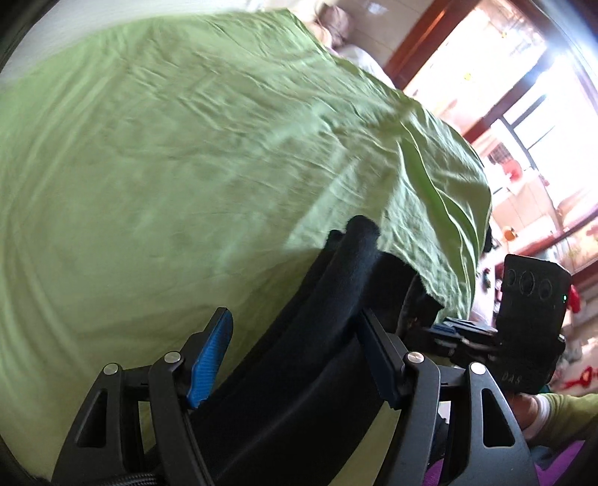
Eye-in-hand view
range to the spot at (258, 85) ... 8.6 inches
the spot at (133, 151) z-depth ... 5.7 inches
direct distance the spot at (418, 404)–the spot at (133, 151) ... 9.1 inches
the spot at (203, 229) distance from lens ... 5.8 inches
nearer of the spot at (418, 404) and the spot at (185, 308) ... the spot at (418, 404)
